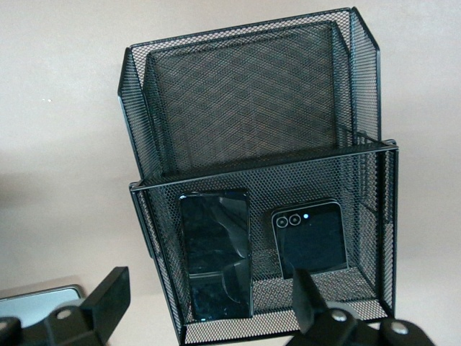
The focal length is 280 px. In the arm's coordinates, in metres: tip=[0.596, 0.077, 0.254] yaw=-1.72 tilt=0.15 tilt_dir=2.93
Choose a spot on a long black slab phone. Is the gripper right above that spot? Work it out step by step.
Long black slab phone: at (215, 252)
Going straight down, the gripper lands at: (221, 201)
Error right in the image ~ -0.007 m
Error up in the image ~ -0.058 m
Image right, in the arm's axes = (cos(yaw), sin(yaw)) = (cos(-1.72), sin(-1.72)) = (-0.149, -0.989)
Image up, in the arm's axes = (-sin(yaw), cos(yaw)) = (0.989, -0.149)
Move = error right * image right + error up * image up = -0.007 * (-0.149, -0.989) + (-0.058) * (0.989, -0.149) = (-0.056, 0.016) m
New position = tip + move = (0.596, 0.077) + (-0.056, 0.016) = (0.540, 0.093) m
Length of the move = sqrt((-0.056)**2 + 0.016**2) = 0.058 m
Lined up (within 0.02 m)? 0.058 >= 0.02, so no
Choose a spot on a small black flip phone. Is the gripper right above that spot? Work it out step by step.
Small black flip phone: at (310, 238)
Going straight down, the gripper lands at: (221, 201)
Error right in the image ~ 0.092 m
Error up in the image ~ -0.041 m
Image right, in the arm's axes = (cos(yaw), sin(yaw)) = (cos(-1.72), sin(-1.72)) = (-0.149, -0.989)
Image up, in the arm's axes = (-sin(yaw), cos(yaw)) = (0.989, -0.149)
Move = error right * image right + error up * image up = 0.092 * (-0.149, -0.989) + (-0.041) * (0.989, -0.149) = (-0.054, -0.085) m
New position = tip + move = (0.596, 0.077) + (-0.054, -0.085) = (0.542, -0.008) m
Length of the move = sqrt((-0.054)**2 + (-0.085)**2) = 0.101 m
Lined up (within 0.02 m)? 0.101 >= 0.02, so no
